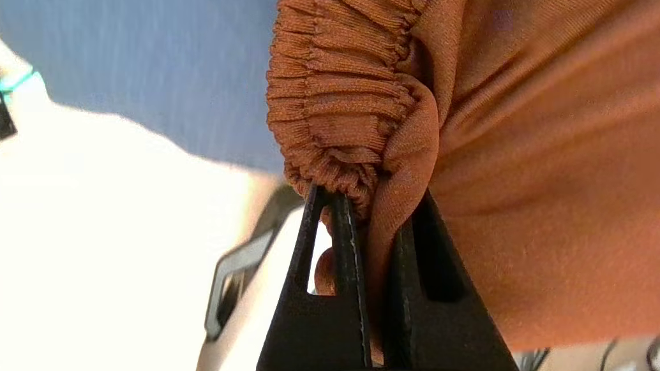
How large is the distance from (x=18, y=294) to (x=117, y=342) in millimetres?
200

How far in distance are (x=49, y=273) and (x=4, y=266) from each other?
2.96 inches

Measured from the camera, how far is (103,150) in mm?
735

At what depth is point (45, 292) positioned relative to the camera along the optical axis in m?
0.774

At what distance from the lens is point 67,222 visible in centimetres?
77.5

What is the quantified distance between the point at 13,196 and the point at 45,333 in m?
0.277

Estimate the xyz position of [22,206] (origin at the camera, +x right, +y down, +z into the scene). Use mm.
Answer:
(-566, 39, 752)

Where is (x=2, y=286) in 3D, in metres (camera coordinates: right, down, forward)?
(-0.607, 0.188, 0.757)

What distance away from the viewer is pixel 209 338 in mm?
621

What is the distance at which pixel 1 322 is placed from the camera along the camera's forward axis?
0.776 metres

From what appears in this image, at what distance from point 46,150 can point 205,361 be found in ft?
1.533

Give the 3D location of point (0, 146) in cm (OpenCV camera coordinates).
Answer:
(-57.2, -6.7, 70.9)

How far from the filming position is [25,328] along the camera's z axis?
78.8cm

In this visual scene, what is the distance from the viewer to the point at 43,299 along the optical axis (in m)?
0.777

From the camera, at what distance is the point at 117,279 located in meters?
0.796

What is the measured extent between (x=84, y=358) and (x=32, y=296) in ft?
0.548

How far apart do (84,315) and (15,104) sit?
0.411 metres

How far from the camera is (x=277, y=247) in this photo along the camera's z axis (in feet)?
1.885
